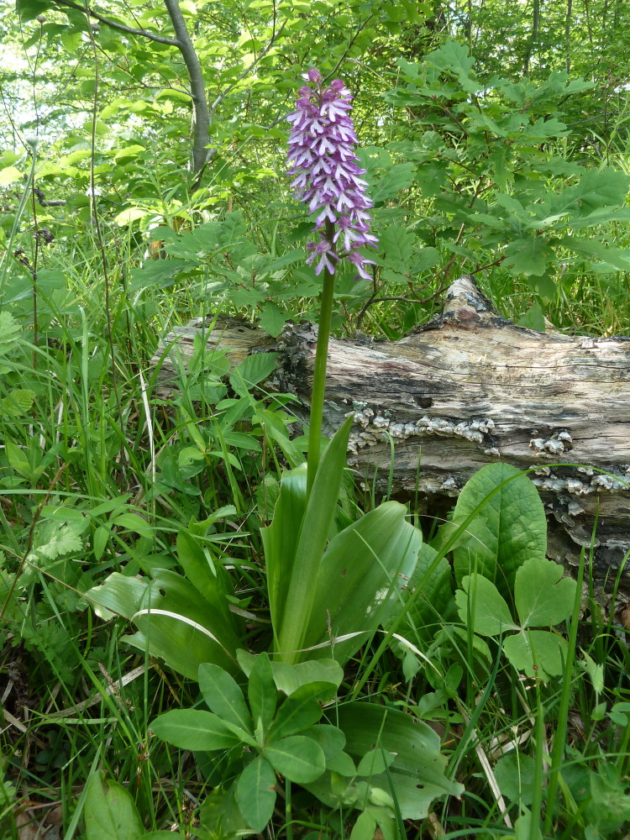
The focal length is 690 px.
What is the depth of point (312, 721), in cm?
32.9
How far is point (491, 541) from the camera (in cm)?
43.7
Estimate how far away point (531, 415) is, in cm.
48.4
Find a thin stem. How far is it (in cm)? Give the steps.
Location: (319, 370)
Edges: (309, 494), (332, 224)
Span in the image = sqrt((332 - 309)**2 + (494 - 224)**2) = 271 px
Actual span ~ 13.4 cm
Distance = focal length * actual span / span in the image = 690 * 13.4 / 271 = 34.1 cm
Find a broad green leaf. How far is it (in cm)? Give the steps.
Location: (311, 548)
Edges: (284, 660), (349, 417)
Span in the image = sqrt((349 - 284)**2 + (660 - 417)**2) = 252 px
Actual span ~ 13.0 cm
Distance = focal length * actual span / span in the image = 690 * 13.0 / 252 = 35.6 cm
